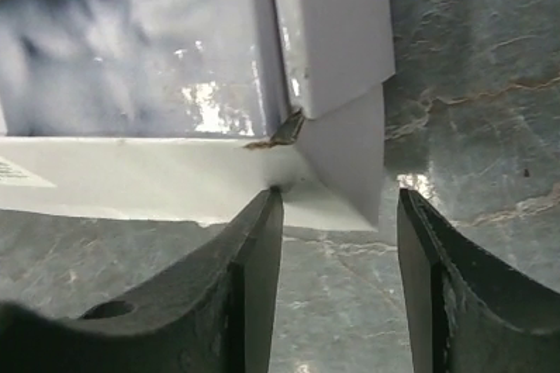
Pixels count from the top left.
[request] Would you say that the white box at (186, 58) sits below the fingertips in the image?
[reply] no
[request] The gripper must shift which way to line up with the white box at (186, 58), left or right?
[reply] left
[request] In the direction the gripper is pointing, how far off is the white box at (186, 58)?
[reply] 11 mm
